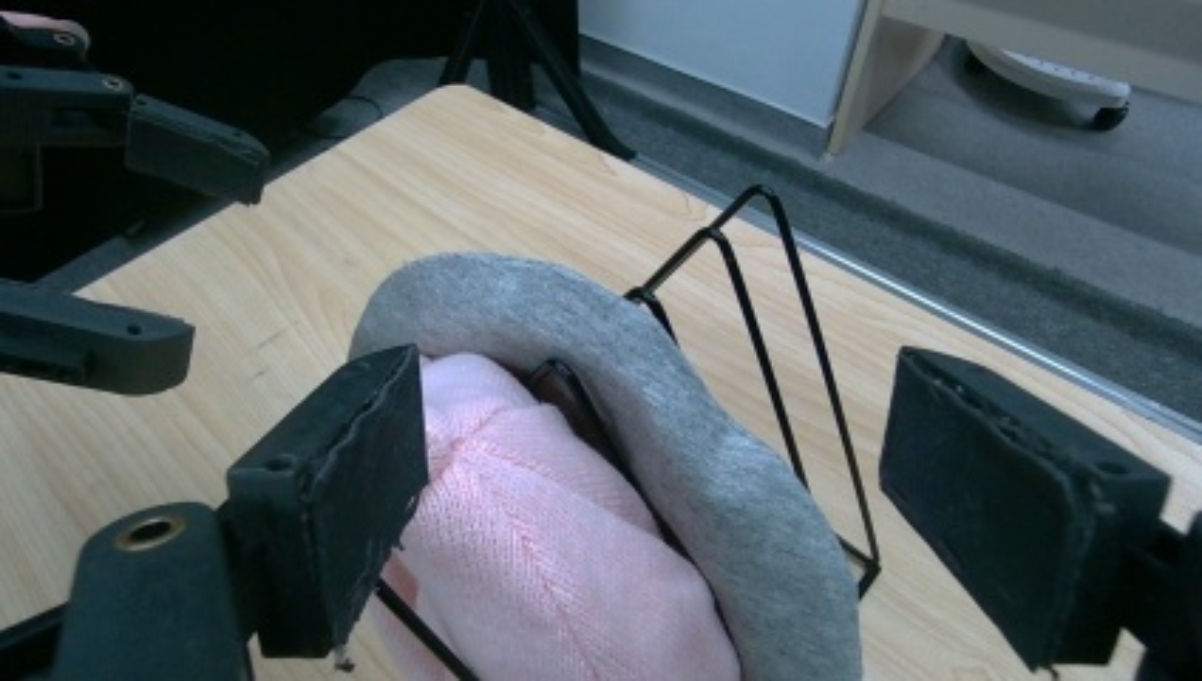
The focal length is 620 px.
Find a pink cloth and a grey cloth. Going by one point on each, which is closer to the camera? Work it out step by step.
Pink cloth: at (540, 574), depth ≈ 11.4 cm
Grey cloth: at (514, 310), depth ≈ 16.1 cm
Depths: 11.4 < 16.1
Answer: pink cloth
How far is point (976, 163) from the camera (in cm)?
135.5
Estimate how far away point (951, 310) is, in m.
1.103
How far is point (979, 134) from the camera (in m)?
1.414
